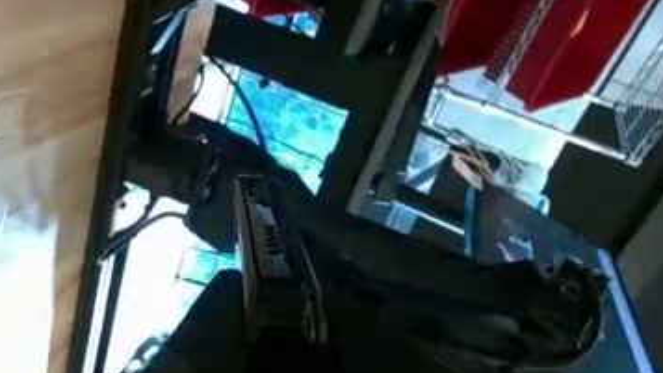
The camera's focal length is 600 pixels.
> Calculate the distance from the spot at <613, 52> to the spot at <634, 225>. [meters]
1.198
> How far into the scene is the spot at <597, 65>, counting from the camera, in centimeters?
261.7
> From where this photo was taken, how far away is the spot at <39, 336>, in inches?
19.6
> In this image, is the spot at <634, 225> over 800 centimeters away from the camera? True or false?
False.
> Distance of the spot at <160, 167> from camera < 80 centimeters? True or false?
True.
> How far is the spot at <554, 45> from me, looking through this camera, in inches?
96.1
